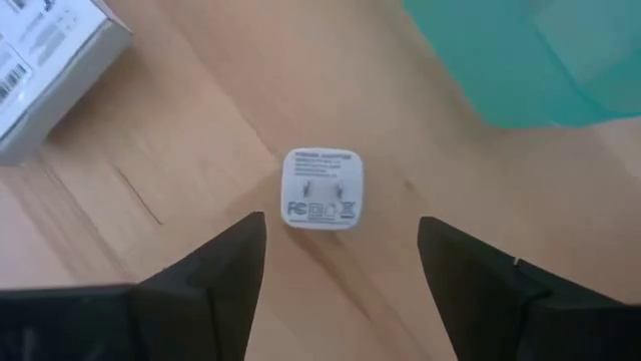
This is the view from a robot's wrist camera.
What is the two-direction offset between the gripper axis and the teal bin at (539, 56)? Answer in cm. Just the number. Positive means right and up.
(7.1, 5.6)
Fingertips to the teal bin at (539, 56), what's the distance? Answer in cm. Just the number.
9.6
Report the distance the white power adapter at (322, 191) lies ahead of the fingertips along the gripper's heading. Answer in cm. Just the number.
2.3
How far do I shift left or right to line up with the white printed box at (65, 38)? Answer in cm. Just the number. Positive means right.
-11.8
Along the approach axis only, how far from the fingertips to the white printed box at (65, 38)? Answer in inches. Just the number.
2.1
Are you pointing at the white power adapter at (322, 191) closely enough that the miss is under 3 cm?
yes
